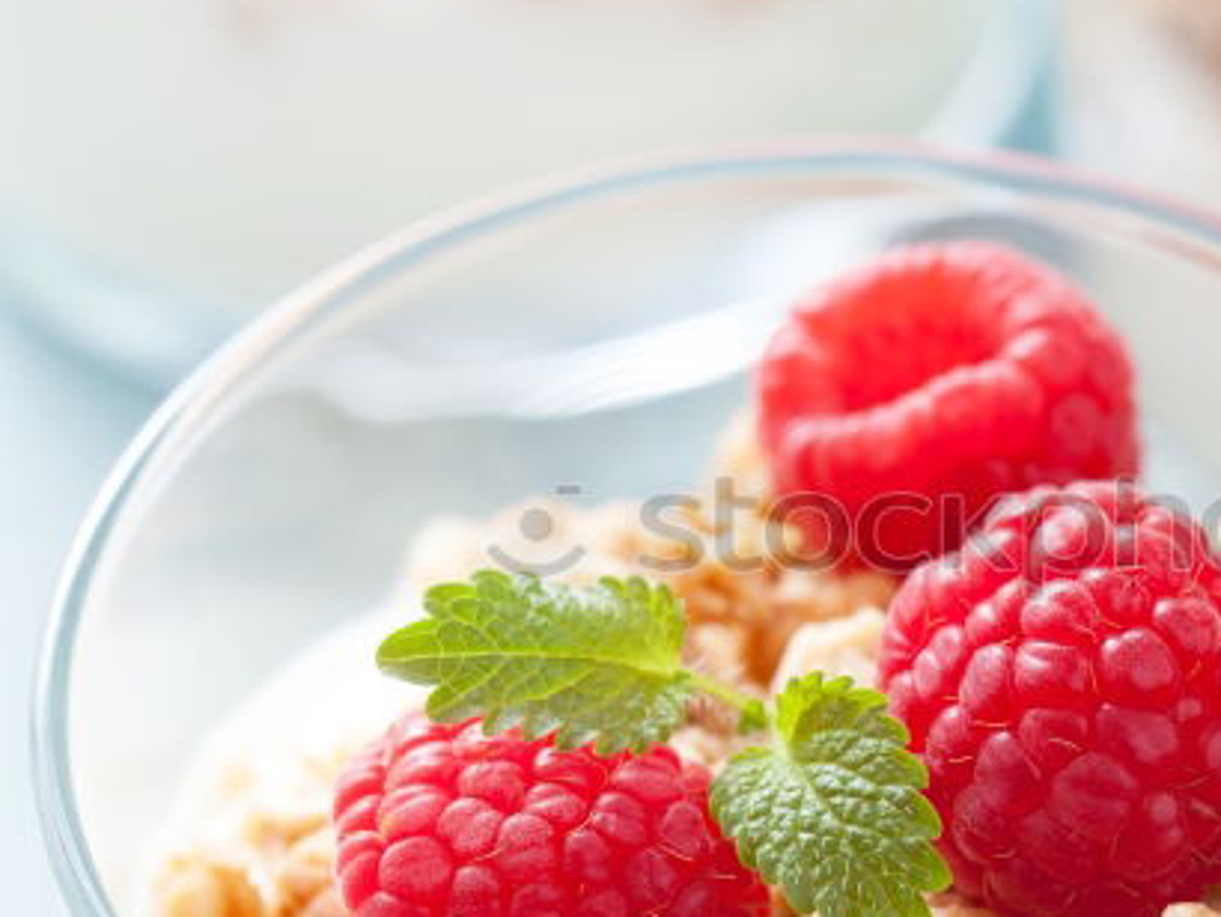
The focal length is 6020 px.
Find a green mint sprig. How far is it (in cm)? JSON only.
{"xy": [635, 701], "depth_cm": 32.4}
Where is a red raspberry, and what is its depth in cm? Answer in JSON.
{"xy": [1085, 713], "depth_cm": 31.6}
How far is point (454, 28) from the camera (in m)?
0.416
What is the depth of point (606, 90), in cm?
42.5
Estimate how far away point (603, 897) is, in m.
0.315
